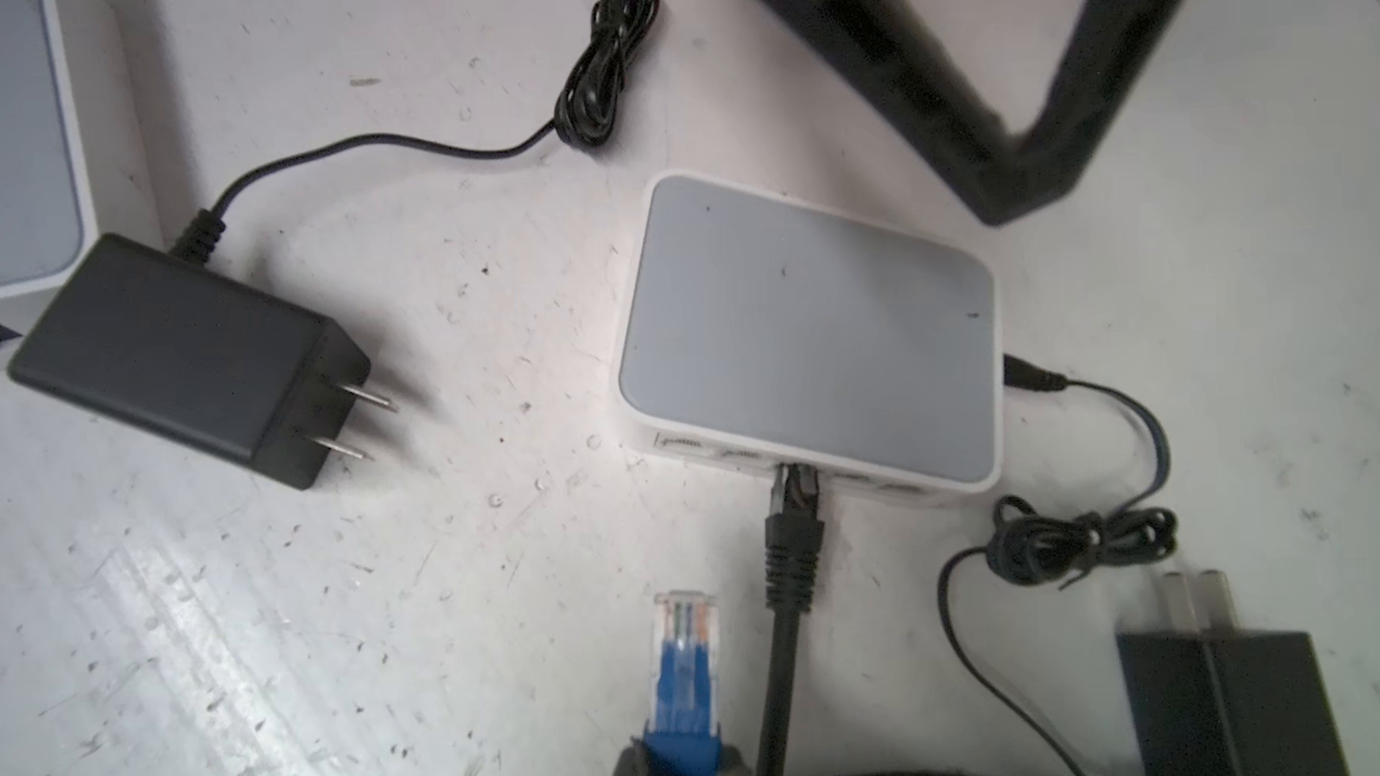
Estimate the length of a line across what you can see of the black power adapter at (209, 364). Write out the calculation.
Real size ≈ 3.3 cm
Edge pixels: (180, 442), (240, 283)
Size in the image = √((240 - 180)² + (442 - 283)²) = 170 px
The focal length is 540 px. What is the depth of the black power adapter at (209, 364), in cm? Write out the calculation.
Distance = focal length · real size / size in the image = 540 · 3.3 / 170 = 10.5 cm
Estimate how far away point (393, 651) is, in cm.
12.6
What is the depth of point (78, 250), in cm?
11.4
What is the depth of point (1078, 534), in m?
0.142
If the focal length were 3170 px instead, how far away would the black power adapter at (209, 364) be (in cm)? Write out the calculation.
Distance = focal length · real size / size in the image = 3170 · 3.3 / 170 = 61.5 cm
